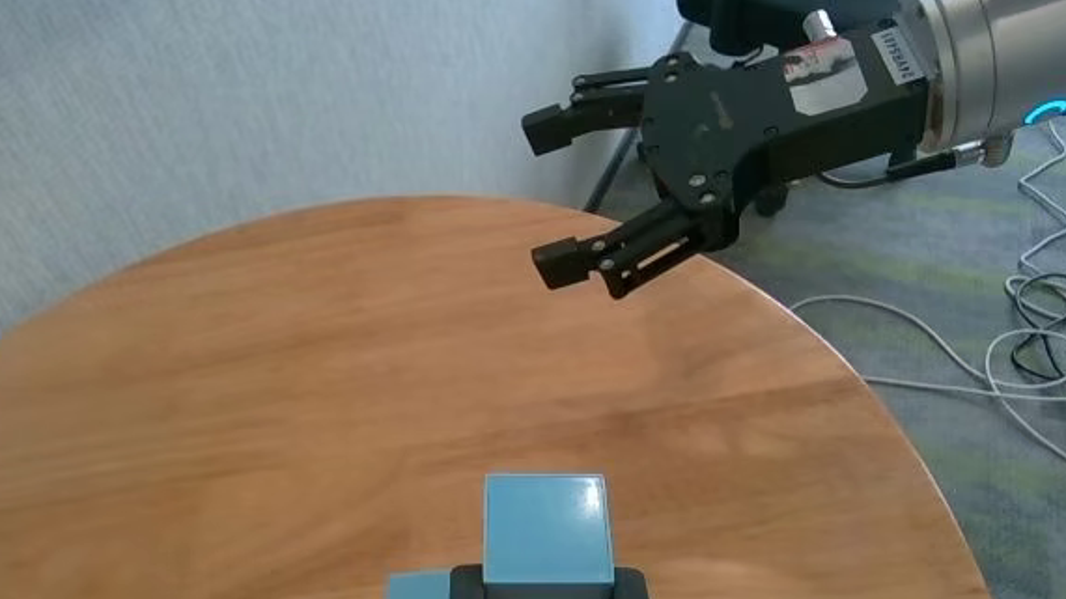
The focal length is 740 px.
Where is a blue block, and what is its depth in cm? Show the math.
Location: (549, 547)
Edge pixels: (484, 553), (611, 553)
Apparent size = 611 - 484 = 127 px
Real size ≈ 2.9 cm
Depth = focal length × real size / apparent size = 740 × 2.9 / 127 = 16.9 cm
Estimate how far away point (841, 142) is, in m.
0.27
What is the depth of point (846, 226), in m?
1.61
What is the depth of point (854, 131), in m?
0.26
